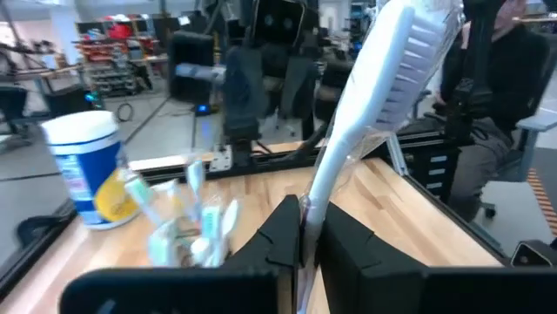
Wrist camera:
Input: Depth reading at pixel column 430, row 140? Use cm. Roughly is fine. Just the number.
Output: 85
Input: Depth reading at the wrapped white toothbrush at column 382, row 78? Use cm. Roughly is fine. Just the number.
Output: 7
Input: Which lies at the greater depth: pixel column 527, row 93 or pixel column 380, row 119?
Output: pixel column 527, row 93
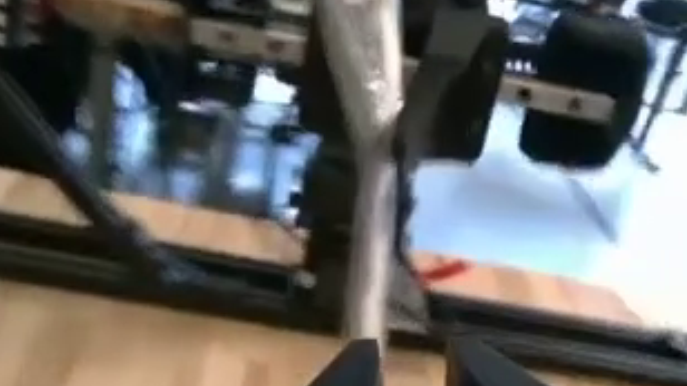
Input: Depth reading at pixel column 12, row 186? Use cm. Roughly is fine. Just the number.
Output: 67
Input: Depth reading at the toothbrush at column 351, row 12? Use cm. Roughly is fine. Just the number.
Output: 20
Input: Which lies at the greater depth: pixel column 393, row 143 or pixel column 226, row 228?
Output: pixel column 226, row 228
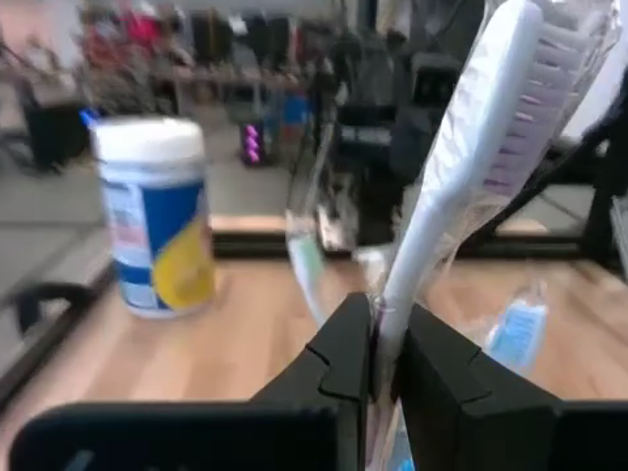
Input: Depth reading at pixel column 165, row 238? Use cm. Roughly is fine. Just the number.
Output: 49
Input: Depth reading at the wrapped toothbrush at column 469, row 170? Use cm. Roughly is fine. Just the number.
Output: 7
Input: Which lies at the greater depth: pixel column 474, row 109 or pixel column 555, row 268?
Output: pixel column 555, row 268
